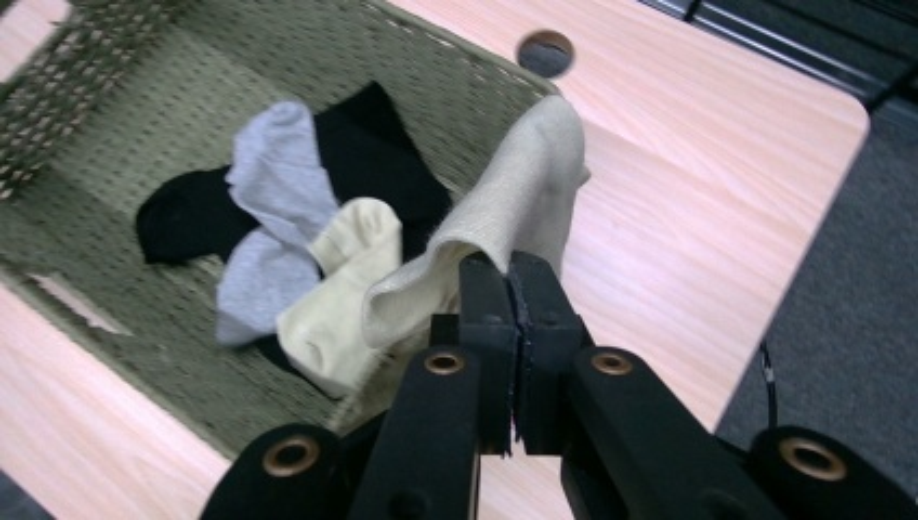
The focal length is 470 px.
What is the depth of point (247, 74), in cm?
41.6
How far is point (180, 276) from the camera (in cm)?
37.6
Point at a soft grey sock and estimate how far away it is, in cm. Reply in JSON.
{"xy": [276, 178], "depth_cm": 36.3}
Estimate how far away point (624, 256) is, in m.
0.356
